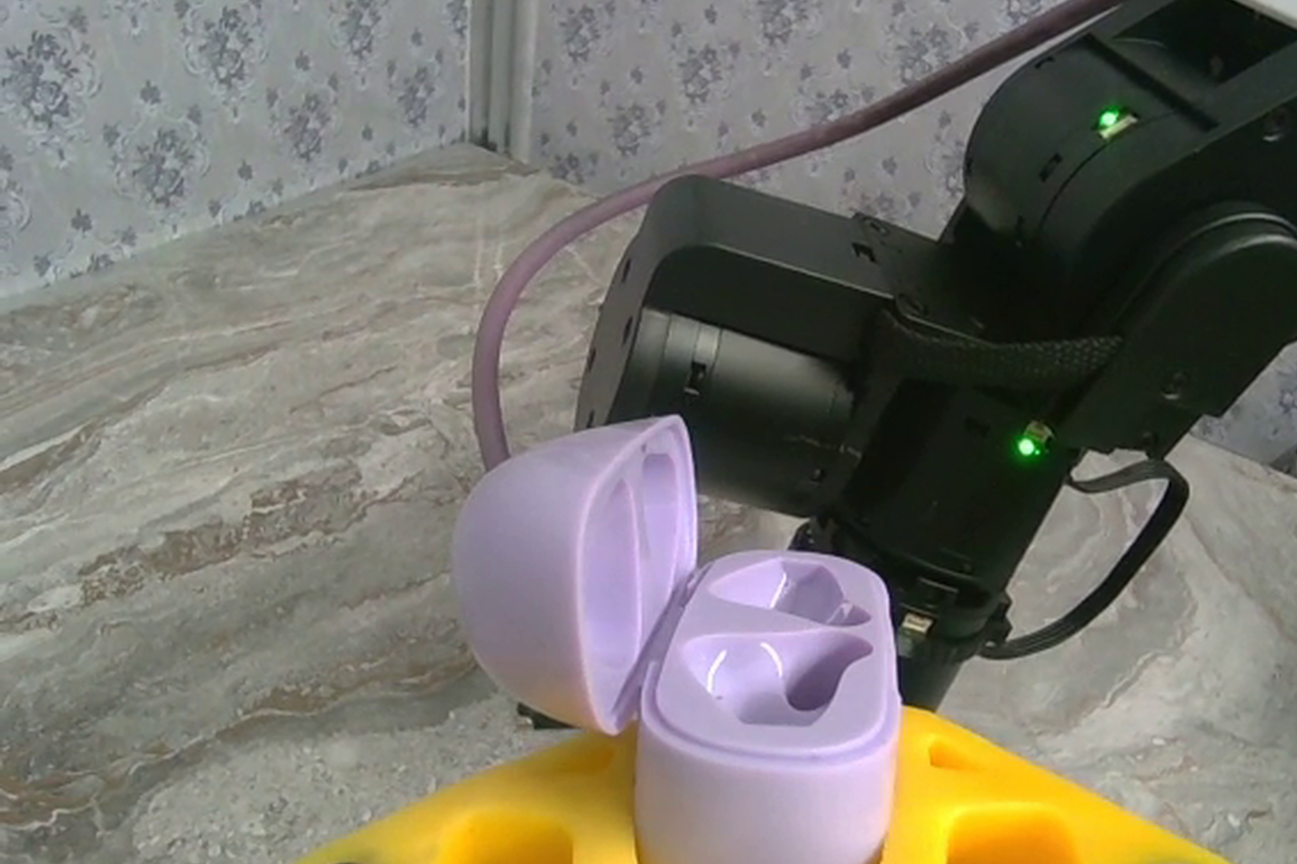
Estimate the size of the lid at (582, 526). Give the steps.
Physical size: about 2.4 cm
Edge pixels: (513, 696), (625, 424)
Size in pixels = sqrt((625 - 513)^2 + (696 - 424)^2) = 294 px
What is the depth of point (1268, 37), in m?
0.16
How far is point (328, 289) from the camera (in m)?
0.54
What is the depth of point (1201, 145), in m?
0.15
